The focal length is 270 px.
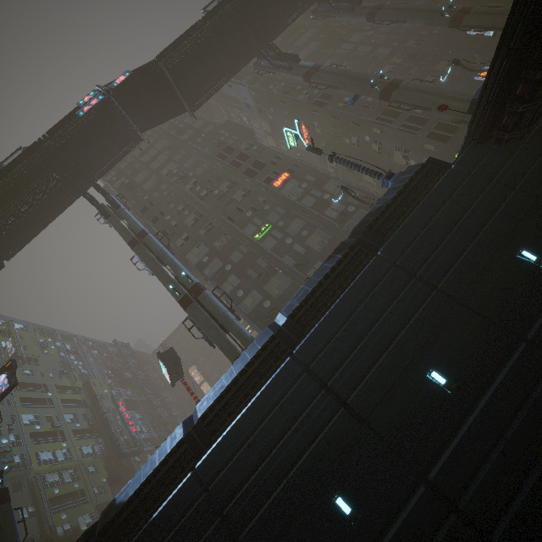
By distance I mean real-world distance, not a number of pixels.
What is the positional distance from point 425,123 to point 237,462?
33.1 m

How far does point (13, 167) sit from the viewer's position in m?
24.6

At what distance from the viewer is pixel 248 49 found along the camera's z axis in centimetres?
2988

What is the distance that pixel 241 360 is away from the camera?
13.1 m

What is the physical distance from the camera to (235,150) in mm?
34781

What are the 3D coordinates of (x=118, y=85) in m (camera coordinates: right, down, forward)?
(-14.68, -17.77, 26.03)

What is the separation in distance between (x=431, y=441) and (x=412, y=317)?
172 inches

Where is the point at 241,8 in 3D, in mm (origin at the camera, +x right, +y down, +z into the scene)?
(-2938, -26356, 27250)

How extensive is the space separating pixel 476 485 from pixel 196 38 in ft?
120

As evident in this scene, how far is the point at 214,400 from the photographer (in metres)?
12.3

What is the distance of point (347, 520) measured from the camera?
8992 millimetres

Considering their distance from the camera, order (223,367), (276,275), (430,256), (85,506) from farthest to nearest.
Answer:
(223,367) > (85,506) > (276,275) > (430,256)

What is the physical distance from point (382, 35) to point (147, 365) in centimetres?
8890

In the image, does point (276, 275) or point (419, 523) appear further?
point (276, 275)

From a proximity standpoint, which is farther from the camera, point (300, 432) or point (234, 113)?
point (234, 113)

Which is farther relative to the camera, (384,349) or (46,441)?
(46,441)

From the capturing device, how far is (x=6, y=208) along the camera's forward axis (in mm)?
25109

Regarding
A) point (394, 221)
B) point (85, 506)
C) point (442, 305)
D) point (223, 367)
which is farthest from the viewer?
point (223, 367)

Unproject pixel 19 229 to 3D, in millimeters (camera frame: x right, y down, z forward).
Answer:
(-24858, -4150, 26828)

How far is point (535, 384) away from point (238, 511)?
1121cm

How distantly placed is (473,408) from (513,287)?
490cm

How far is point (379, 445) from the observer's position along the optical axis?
9594 mm

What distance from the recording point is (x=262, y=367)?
12.3m
